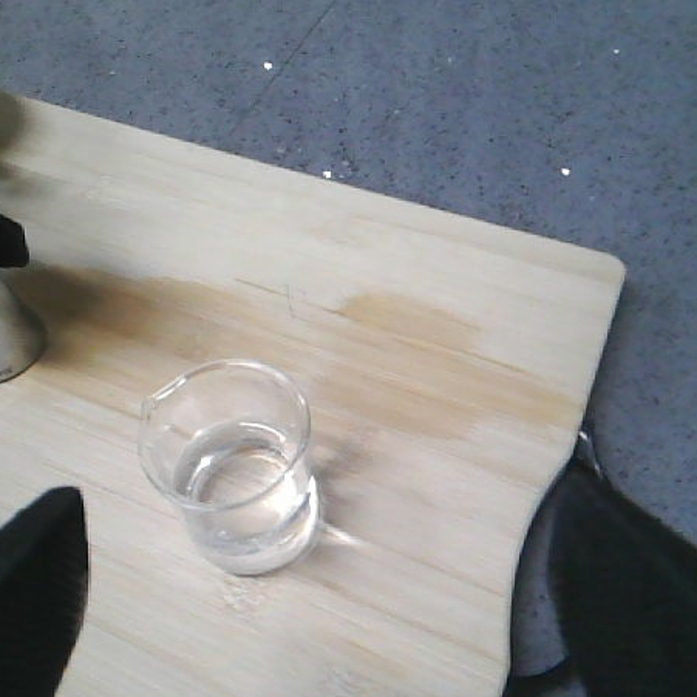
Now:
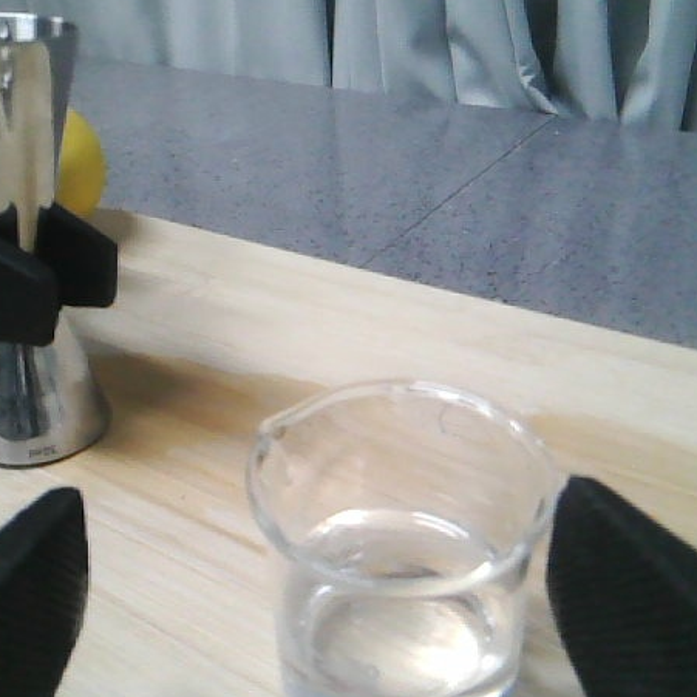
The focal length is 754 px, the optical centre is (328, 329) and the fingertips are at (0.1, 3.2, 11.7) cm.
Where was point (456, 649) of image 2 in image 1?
[282, 492]
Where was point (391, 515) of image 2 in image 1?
[226, 425]
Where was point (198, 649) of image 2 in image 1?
[135, 501]
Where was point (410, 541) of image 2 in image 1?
[240, 434]
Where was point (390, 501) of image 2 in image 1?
[224, 418]
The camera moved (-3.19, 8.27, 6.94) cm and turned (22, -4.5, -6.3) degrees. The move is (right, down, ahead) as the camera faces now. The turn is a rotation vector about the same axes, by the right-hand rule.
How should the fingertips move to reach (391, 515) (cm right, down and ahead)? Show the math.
Match in image 1: (226, 425)
Lens distortion: small
Without the rotation = (226, 425) rotated by (-22, 4.5, 6.3) degrees = (248, 738)
Shift in y = 738 − 515 = 223 px
Pixels from centre = 738 − 329 = 409 px
Depth = (focal length × move down − pixels from centre × move ahead) ÷ shift = (754 × 8.27 − 409 × 6.94) ÷ 223 = (6235.58 − 2838.46) ÷ 223 = 3397.12 ÷ 223 = 15.2 cm
Right of the camera = (x − centre x) × depth ÷ focal length = (391 − 328) × 15.2 ÷ 754 = 1.3 cm
Down from the camera = (y − centre y) × depth ÷ focal length = (515 − 329) × 15.2 ÷ 754 = 3.7 cm
From the fingertips = (right, down, depth) − fingertips = (1.3, 3.7, 15.2) − (0.1, 3.2, 11.7) = (1.2, 0.5, 3.5) cm
Would the fingertips close on that exact spot? no
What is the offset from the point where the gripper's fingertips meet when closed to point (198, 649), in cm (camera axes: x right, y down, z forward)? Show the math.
Match in image 1: (135, 501)
Lens distortion: small
Without the rotation = (135, 501) rotated by (-22, 4.5, 6.3) degrees = (131, 821)
Shift in y = 821 − 649 = 172 px
Pixels from centre = 821 − 329 = 492 px
Depth = (focal length × move down − pixels from centre × move ahead) ÷ shift = (754 × 8.27 − 492 × 6.94) ÷ 172 = (6235.58 − 3414.48) ÷ 172 = 2821.1 ÷ 172 = 16.4 cm
Right of the camera = (x − centre x) × depth ÷ focal length = (198 − 328) × 16.4 ÷ 754 = -2.8 cm
Down from the camera = (y − centre y) × depth ÷ focal length = (649 − 329) × 16.4 ÷ 754 = 7.0 cm
From the fingertips = (right, down, depth) − fingertips = (-2.8, 7.0, 16.4) − (0.1, 3.2, 11.7) = (-2.9, 3.8, 4.7) cm
Would the fingertips close on that exact spot? no
